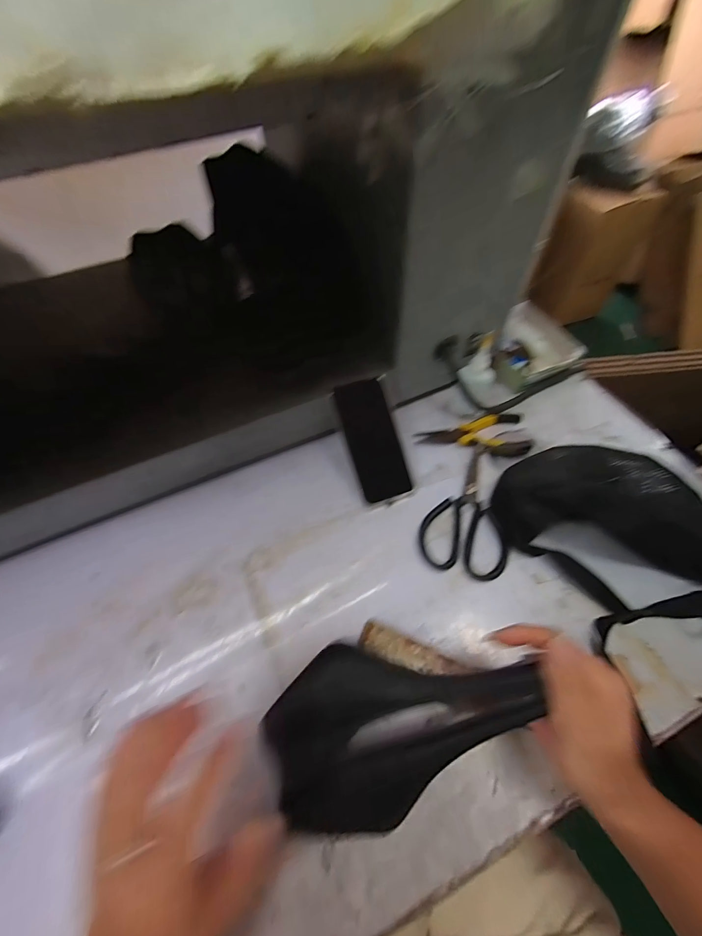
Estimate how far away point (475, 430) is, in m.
0.505
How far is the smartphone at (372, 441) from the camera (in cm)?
45.9
